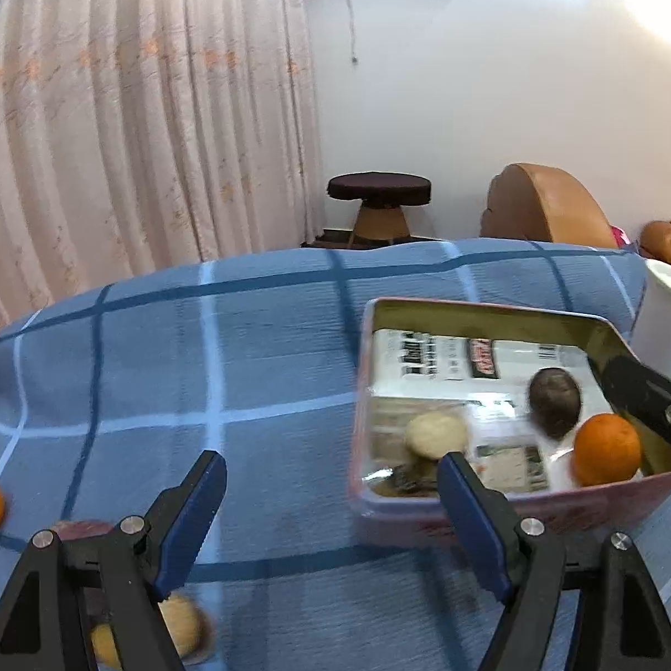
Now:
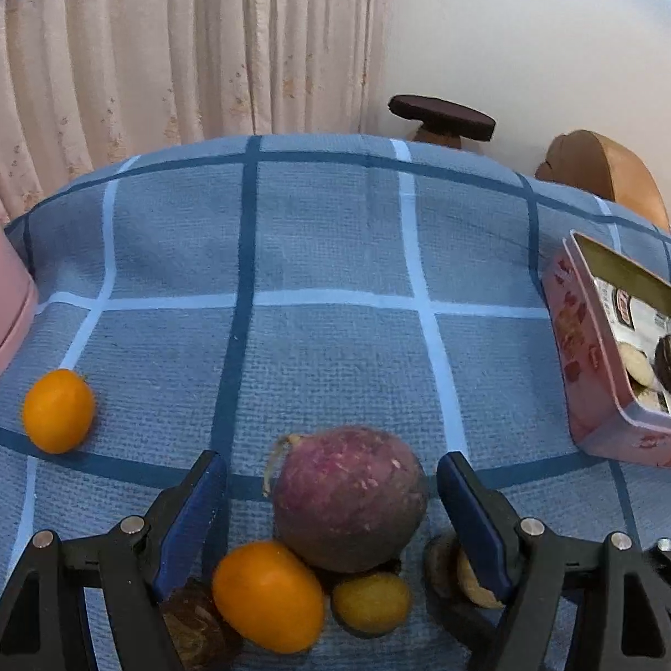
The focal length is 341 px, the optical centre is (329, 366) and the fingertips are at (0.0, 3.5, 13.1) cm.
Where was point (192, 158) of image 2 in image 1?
[64, 315]
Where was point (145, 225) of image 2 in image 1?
[39, 372]
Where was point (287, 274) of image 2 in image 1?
[118, 405]
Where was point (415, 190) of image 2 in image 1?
[215, 309]
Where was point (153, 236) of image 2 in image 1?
[44, 381]
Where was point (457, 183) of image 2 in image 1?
[256, 290]
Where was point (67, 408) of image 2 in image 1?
out of view
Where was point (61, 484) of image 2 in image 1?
out of view
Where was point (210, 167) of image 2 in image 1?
[73, 322]
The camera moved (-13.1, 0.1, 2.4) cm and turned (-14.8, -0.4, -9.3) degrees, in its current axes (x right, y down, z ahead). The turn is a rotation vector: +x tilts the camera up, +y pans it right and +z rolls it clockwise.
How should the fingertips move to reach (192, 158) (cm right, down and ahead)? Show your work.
In image 1: (64, 315)
Lens distortion: too large to triangulate
Estimated depth ≈ 19.5 cm
Right of the camera ≈ -9.8 cm
Down from the camera ≈ -14.8 cm
Offset = (right, down, depth) − fingertips = (-9.8, -14.8, 19.5) − (0.0, 3.5, 13.1) = (-9.8, -18.3, 6.4) cm
Between the fingers? no
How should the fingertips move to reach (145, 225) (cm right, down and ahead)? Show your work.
In image 1: (39, 372)
Lens distortion: too large to triangulate
Estimated depth ≈ 19.1 cm
Right of the camera ≈ -12.4 cm
Down from the camera ≈ -9.5 cm
Offset = (right, down, depth) − fingertips = (-12.4, -9.5, 19.1) − (0.0, 3.5, 13.1) = (-12.4, -13.0, 6.0) cm
Between the fingers? no
